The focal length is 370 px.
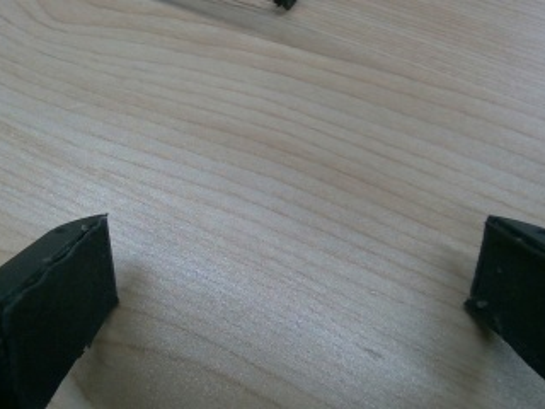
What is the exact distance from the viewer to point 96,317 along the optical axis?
0.077 meters

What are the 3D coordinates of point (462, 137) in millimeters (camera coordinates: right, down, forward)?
(64, -23, 127)

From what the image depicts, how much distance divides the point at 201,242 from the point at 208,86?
5.8 centimetres

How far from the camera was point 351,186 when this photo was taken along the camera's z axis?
11.8cm

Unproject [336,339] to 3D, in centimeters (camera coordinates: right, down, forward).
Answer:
(1.7, 3.6, 9.9)

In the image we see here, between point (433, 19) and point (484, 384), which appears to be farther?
point (433, 19)

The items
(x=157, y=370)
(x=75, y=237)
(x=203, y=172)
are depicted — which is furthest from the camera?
(x=203, y=172)

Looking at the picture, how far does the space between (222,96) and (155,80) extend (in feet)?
0.082

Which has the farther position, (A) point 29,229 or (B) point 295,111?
(B) point 295,111

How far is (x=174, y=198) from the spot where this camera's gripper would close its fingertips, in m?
0.036

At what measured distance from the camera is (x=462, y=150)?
0.125 meters

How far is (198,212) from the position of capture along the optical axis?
4.44 inches

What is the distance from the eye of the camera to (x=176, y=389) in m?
0.093

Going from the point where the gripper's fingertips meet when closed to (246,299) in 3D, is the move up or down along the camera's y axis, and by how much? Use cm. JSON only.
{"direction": "down", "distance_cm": 2.0}

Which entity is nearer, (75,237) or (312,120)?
(75,237)

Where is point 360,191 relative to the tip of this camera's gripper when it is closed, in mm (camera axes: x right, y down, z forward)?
(23, -10, 5)

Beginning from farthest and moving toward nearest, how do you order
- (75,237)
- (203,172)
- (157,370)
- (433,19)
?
(433,19), (203,172), (157,370), (75,237)

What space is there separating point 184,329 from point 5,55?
0.403 ft

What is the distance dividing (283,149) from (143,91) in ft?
0.179

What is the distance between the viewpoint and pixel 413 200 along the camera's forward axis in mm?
117

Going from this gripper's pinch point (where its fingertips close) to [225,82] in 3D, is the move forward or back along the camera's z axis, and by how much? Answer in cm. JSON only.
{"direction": "forward", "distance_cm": 2.0}

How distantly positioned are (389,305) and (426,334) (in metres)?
0.012

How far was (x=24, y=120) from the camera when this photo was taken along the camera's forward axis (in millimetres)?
123

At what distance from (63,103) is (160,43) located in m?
0.042

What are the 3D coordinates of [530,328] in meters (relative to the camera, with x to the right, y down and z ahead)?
(0.051, 0.024, 0.074)

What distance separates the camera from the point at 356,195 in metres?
0.117

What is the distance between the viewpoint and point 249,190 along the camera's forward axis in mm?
116
